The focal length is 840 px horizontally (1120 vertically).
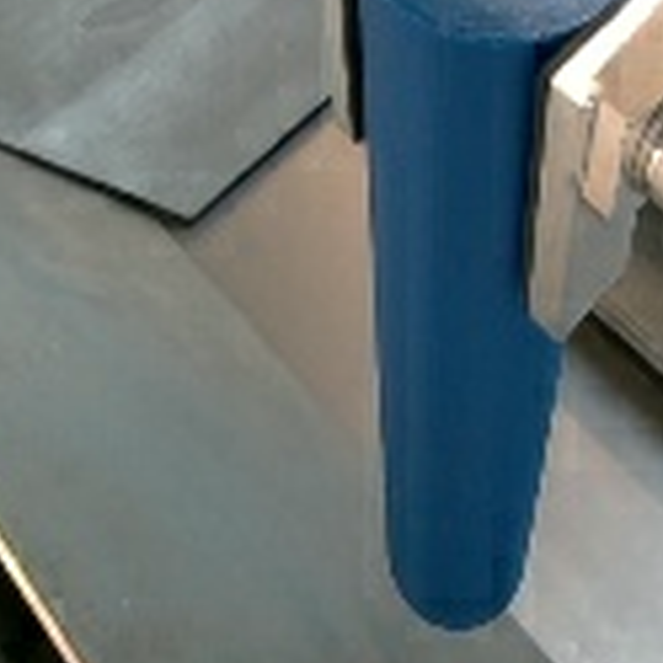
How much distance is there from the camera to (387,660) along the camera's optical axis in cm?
31.6

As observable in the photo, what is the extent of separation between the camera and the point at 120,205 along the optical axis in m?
0.50

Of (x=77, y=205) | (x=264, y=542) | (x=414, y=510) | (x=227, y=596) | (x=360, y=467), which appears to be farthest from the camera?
(x=77, y=205)

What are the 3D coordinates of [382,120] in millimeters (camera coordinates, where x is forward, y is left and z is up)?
(127, -8, 24)

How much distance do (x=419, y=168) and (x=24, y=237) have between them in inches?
13.12

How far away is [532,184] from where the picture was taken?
0.12 m

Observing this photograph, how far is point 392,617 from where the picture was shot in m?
0.34

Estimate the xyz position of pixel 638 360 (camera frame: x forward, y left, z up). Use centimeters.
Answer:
(44.9, -17.2, -1.2)

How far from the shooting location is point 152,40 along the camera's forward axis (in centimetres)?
51.0

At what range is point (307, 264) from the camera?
1.638ft

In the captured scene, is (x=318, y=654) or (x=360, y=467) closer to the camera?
(x=318, y=654)

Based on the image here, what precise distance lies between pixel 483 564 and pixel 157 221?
35.5 cm

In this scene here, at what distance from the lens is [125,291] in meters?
0.43

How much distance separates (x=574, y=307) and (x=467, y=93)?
0.107ft

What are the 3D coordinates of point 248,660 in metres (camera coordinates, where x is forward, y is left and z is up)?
(0.281, 0.027, -0.082)

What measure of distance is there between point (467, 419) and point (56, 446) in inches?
7.79

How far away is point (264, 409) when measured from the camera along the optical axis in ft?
1.35

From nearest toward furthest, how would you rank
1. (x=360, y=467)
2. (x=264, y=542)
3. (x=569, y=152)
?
(x=569, y=152)
(x=264, y=542)
(x=360, y=467)

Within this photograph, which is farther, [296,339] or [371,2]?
[296,339]

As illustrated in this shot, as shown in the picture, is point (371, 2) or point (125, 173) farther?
point (125, 173)

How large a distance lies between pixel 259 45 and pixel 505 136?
438mm

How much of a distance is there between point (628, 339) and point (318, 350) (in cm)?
17.3

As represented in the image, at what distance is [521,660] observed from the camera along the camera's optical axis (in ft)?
1.20
